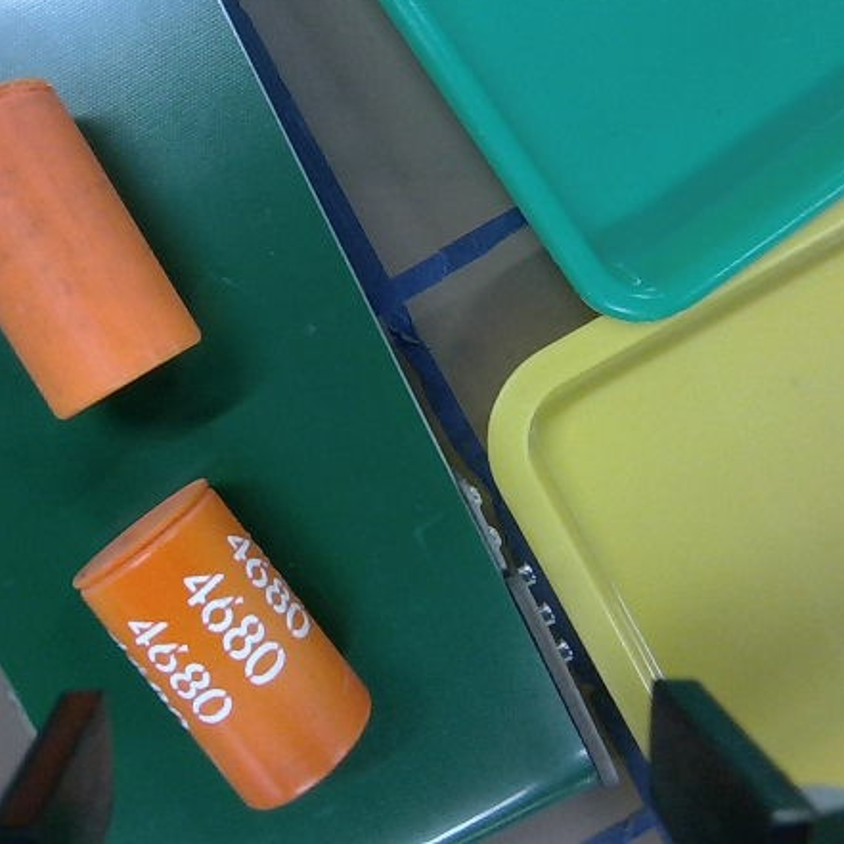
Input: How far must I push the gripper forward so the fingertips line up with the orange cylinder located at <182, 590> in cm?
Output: 7.1 centimetres
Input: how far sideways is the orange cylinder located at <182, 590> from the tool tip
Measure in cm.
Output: 4.5 centimetres left
